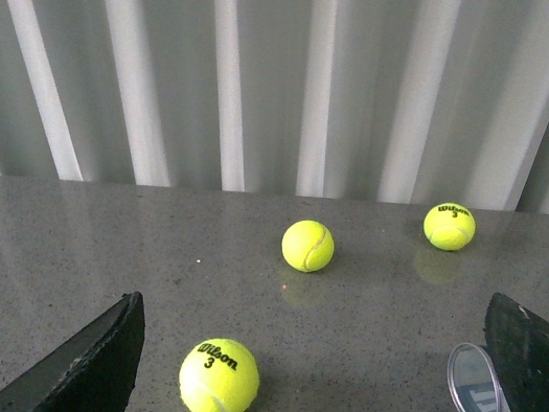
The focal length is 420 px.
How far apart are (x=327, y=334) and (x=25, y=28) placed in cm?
60.0

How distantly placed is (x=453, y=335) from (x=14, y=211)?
65.4cm

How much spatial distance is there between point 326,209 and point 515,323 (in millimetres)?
615

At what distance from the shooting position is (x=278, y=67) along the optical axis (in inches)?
25.00

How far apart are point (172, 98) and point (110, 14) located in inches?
5.62

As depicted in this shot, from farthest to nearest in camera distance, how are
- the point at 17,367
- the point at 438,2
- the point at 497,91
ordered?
the point at 497,91, the point at 438,2, the point at 17,367

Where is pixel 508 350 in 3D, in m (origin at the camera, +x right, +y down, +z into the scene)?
(0.051, 0.032, 0.089)

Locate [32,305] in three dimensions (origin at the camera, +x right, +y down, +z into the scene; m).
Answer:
(-0.278, 0.115, 0.471)

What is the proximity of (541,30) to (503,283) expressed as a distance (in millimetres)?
353

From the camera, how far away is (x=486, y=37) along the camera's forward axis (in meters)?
0.599

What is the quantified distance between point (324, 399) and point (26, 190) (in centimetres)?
61.4

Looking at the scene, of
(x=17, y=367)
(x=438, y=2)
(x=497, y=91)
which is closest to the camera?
(x=17, y=367)

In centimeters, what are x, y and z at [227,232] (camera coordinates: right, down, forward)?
(-7.0, 4.0, 62.4)

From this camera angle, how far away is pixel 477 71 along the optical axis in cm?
62.4

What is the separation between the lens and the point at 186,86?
663 millimetres

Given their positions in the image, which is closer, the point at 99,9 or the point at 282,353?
the point at 282,353

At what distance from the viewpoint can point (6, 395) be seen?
0.213 feet

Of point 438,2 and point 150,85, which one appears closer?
point 438,2

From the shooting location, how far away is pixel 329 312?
48.3 cm

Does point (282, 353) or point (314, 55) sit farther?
point (314, 55)

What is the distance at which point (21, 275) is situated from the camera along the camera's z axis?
517 mm

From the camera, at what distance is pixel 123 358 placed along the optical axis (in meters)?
0.086

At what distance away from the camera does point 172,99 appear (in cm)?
67.1
